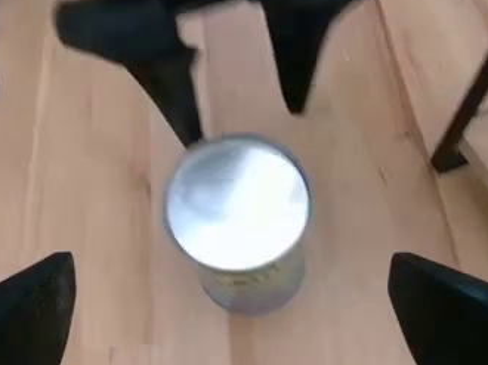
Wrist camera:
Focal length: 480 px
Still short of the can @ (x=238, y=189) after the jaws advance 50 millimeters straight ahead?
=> yes
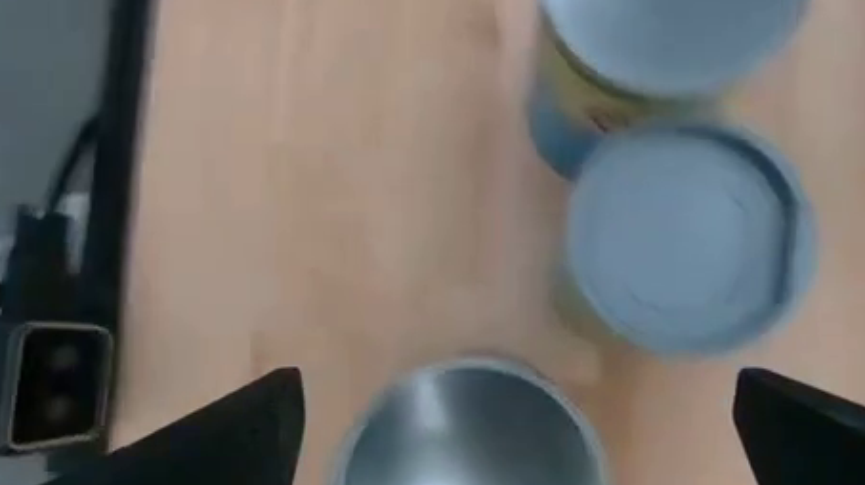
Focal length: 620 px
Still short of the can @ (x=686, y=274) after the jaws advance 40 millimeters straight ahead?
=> yes
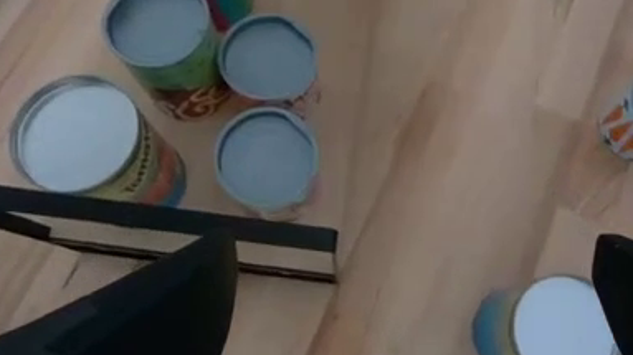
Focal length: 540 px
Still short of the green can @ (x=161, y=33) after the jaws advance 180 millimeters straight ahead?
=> yes
